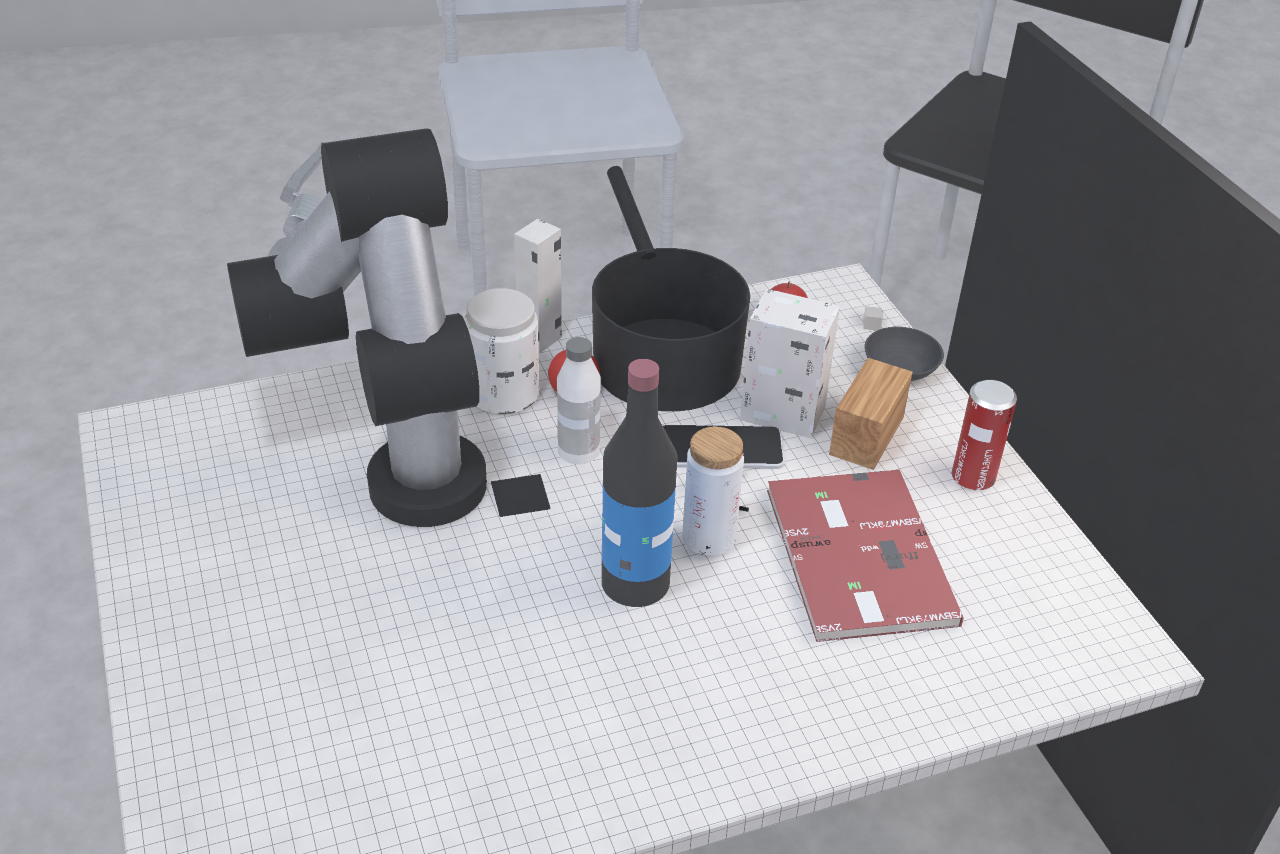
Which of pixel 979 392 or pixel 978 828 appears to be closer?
pixel 979 392

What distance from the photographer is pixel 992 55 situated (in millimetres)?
4089

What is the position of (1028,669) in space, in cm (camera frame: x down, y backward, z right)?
(25.5, -151.6, 40.8)

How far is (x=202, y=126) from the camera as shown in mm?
3662

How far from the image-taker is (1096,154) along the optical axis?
1818mm

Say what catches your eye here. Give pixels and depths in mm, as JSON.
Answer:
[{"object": "block", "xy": [872, 318], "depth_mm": 1946}, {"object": "bottle", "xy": [578, 404], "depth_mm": 1676}]

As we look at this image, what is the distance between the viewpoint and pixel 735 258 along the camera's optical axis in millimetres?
3280

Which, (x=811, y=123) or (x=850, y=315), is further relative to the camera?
(x=811, y=123)

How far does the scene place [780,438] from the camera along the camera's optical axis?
1772 mm

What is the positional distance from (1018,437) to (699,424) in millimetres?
590

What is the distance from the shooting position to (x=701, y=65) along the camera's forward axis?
399.3 centimetres

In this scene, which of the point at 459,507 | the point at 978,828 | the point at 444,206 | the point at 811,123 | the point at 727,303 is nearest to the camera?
the point at 444,206

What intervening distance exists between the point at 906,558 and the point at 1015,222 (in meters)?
0.641

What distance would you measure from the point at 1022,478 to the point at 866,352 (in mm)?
265

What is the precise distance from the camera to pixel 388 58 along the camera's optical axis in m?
3.971

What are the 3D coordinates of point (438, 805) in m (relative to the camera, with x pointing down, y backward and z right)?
(0.359, -1.369, -0.191)

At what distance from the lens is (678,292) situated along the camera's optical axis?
6.333ft

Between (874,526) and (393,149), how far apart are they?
2.223ft
